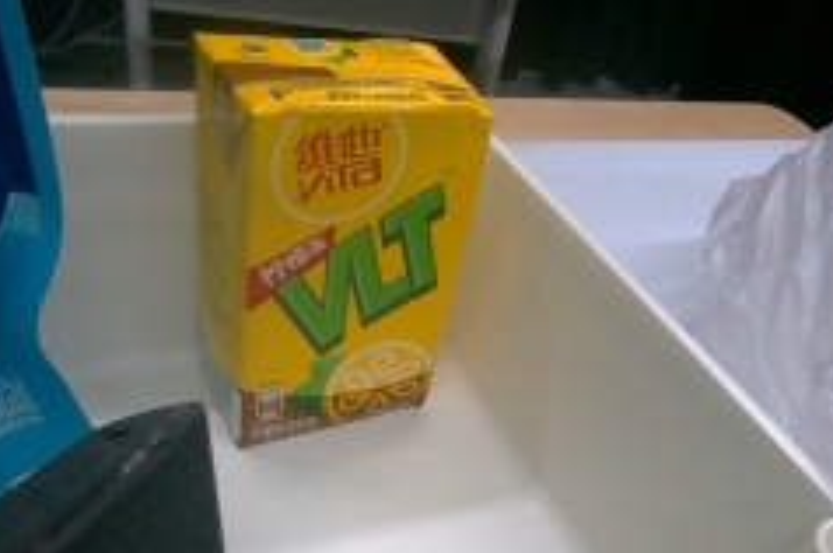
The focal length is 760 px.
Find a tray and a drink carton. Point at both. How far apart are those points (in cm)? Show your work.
Tray: at (607, 404), depth ~ 21.1 cm
Drink carton: at (341, 232), depth ~ 19.3 cm
Gap across the image ~ 8.2 cm
Depth gap = 21.1 - 19.3 = 1.8 cm
Distance = sqrt(gap across the image**2 + depth gap**2) = sqrt(8.2**2 + 1.8**2) = 8.4 cm
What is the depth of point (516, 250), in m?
0.236
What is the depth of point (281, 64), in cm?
17.4
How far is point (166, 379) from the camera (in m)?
0.237
